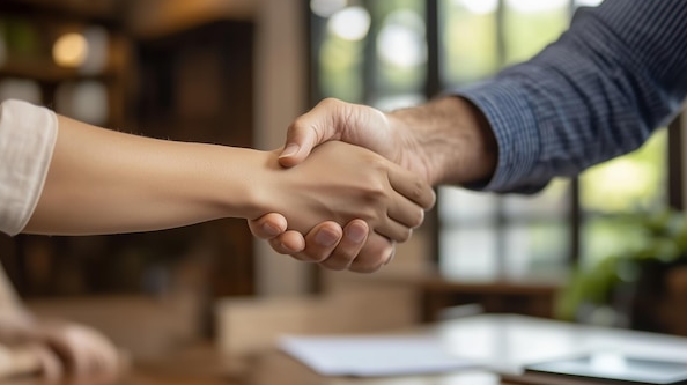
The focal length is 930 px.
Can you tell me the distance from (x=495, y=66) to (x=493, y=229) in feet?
2.63

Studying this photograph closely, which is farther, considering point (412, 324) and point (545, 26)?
point (545, 26)

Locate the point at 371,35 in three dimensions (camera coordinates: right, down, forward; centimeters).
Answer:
(16, -91, 537)

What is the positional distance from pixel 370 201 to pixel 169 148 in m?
0.29

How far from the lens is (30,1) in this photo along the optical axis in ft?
17.2

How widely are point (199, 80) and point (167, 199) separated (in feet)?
17.5

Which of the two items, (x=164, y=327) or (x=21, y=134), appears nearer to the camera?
(x=21, y=134)

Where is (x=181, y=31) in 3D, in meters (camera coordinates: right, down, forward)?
(-1.08, -1.07, 6.16)

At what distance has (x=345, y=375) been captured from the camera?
3.93 feet

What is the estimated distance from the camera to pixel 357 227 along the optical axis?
1.15 m

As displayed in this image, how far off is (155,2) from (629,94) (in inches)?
209

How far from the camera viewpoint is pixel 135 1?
6067 mm

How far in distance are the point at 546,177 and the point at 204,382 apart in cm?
57

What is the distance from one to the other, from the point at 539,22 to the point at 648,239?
5.27 feet

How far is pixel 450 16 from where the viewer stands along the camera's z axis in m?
4.79

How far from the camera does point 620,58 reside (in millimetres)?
1311

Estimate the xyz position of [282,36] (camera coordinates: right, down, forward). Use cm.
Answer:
(-38, -98, 583)

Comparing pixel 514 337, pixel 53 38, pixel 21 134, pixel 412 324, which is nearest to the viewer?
pixel 21 134

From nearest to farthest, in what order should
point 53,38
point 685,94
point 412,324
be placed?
point 685,94, point 412,324, point 53,38

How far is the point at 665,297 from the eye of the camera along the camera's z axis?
9.06 feet

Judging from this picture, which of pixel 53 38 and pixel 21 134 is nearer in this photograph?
pixel 21 134

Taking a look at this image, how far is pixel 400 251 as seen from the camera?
4.97 meters

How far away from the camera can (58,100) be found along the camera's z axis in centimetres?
547
